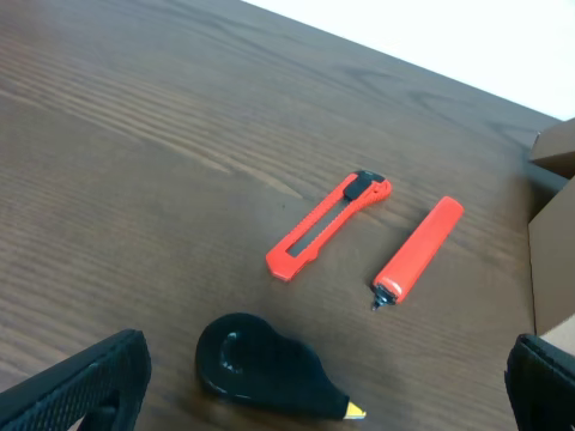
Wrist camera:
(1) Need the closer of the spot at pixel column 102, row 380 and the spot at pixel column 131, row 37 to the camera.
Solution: the spot at pixel column 102, row 380
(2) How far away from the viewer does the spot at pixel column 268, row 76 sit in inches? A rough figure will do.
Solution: 17 inches
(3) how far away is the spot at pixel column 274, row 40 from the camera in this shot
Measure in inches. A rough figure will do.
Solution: 20 inches
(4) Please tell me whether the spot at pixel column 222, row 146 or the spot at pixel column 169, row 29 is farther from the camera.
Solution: the spot at pixel column 169, row 29
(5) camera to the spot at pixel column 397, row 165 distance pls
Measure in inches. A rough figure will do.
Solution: 15 inches
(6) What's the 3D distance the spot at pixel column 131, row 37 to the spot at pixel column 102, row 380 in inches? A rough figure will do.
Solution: 17 inches
